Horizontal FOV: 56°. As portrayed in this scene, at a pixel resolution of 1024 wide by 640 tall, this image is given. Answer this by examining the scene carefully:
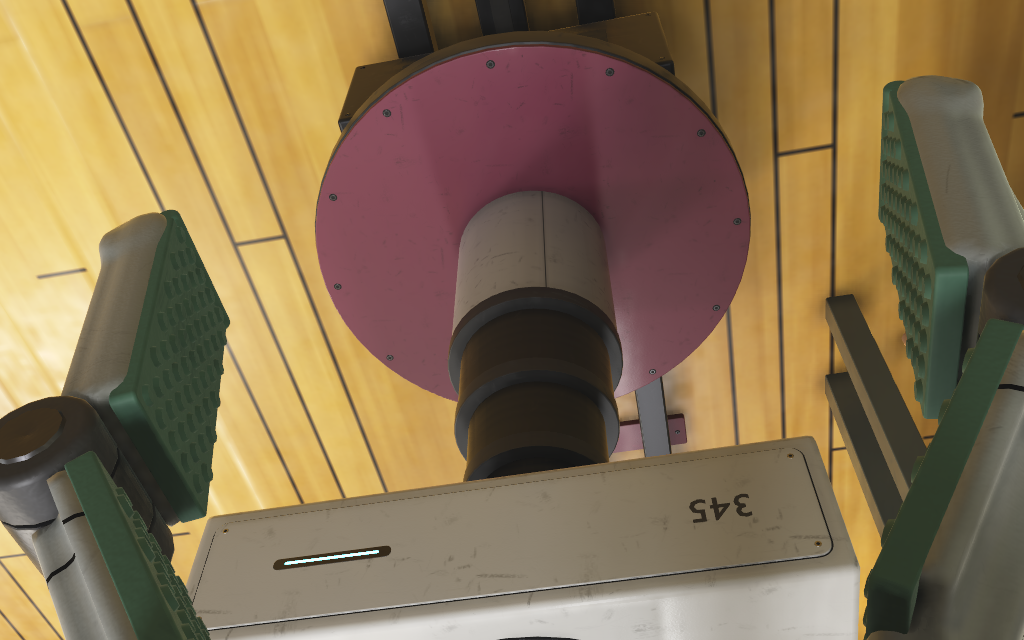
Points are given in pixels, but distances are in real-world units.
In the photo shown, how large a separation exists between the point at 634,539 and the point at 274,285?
3.194 ft

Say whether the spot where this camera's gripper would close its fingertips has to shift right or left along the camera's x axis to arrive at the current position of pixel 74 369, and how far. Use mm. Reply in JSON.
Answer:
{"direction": "left", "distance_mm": 61}

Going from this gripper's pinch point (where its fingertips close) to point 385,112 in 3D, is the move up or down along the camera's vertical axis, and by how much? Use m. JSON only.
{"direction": "up", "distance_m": 0.189}

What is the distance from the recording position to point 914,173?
12.6 centimetres

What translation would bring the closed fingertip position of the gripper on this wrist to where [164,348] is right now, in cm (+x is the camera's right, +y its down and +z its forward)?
(-5.2, 2.0, -2.2)

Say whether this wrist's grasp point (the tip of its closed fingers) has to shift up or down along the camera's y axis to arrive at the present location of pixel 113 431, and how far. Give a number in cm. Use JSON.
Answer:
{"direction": "down", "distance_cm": 3.0}

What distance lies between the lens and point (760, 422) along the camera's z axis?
1.556 m

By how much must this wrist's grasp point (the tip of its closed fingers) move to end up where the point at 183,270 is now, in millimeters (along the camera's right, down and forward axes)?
(-56, 7, -2)

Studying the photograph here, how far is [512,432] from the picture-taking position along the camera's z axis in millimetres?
751

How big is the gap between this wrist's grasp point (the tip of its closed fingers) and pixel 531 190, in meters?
0.853

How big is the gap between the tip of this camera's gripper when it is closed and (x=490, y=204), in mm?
856

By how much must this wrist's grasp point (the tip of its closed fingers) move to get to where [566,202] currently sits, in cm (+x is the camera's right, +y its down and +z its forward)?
(5.4, -10.6, 84.0)

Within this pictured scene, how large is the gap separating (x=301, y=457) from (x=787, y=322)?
32.02 inches

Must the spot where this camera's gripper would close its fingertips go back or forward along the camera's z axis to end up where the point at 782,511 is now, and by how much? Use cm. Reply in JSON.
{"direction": "forward", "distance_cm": 36.7}

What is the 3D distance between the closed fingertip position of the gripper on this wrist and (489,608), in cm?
39.5

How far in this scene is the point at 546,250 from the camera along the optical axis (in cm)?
91.3

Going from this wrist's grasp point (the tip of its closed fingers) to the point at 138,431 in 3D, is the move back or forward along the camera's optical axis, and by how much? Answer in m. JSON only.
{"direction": "back", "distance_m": 0.033}

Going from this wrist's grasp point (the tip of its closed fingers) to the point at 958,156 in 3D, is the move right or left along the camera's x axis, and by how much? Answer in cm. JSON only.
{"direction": "right", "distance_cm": 5.5}

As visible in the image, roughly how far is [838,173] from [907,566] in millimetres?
1285

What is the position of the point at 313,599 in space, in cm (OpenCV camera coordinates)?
(-11.1, 15.7, 54.0)
